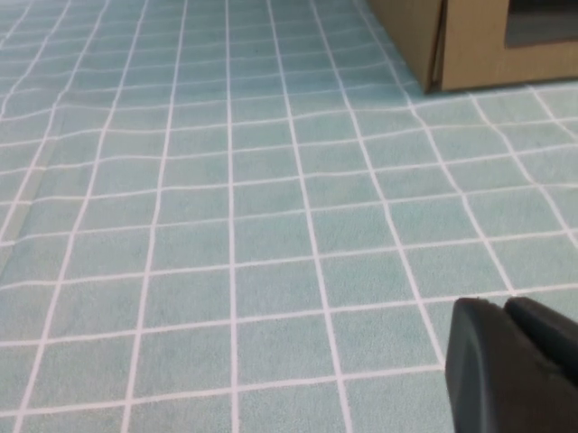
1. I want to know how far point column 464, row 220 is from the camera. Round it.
about 33 cm
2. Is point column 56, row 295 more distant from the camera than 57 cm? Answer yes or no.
no
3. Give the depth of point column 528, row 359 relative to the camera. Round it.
about 9 cm
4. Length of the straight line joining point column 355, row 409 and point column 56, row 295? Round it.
about 17 cm
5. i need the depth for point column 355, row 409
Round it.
about 24 cm
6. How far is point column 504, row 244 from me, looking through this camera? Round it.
about 32 cm
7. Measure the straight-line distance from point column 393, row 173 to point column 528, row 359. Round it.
about 30 cm
